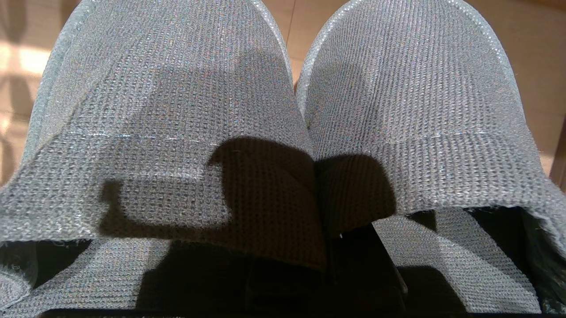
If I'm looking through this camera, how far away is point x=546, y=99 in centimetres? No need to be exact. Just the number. 52
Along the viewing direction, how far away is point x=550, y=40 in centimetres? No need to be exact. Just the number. 51
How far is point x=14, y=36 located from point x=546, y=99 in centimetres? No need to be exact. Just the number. 96
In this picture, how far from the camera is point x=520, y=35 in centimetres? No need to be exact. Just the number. 51
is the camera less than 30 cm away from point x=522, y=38 nope
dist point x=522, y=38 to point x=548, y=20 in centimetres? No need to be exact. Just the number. 5
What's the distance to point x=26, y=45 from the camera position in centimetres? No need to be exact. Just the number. 49
